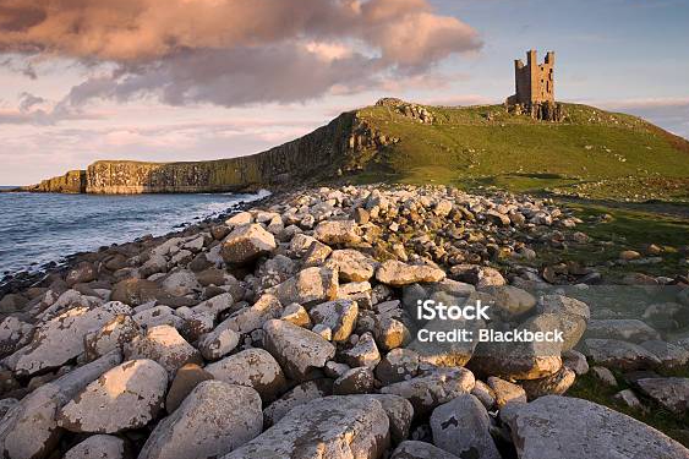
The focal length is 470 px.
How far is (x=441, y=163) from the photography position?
70.0 metres

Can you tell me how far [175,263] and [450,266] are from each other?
323 inches

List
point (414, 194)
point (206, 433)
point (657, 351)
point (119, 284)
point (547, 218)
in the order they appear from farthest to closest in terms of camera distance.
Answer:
1. point (414, 194)
2. point (547, 218)
3. point (119, 284)
4. point (657, 351)
5. point (206, 433)

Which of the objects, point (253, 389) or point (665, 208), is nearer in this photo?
point (253, 389)

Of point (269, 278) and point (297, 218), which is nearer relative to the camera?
point (269, 278)

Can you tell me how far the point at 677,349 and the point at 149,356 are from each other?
9.16 metres

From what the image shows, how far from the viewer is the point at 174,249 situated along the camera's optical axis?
14665 millimetres

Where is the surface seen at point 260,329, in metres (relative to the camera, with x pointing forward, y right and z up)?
(7.83, -1.40, -1.67)

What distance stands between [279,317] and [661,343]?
7181 mm

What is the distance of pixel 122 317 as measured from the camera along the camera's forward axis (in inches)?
306

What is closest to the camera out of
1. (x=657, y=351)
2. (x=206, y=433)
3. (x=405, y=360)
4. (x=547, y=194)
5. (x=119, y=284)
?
(x=206, y=433)

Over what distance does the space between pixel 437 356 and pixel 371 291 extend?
8.47 feet

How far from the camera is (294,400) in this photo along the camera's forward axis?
6.28 metres

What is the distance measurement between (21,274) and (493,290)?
25.3 metres

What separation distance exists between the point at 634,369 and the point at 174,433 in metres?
7.81

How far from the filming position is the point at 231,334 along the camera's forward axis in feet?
24.1

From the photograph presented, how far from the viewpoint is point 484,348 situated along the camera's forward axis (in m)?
7.72

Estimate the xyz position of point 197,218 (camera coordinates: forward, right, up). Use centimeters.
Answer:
(5620, -1748, 130)

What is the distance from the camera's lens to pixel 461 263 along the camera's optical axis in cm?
1446

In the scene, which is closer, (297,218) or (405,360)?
(405,360)

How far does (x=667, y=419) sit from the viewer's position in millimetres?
7060

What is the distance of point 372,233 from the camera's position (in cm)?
1524

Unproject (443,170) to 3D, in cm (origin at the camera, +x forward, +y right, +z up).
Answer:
(6089, 1262, 747)
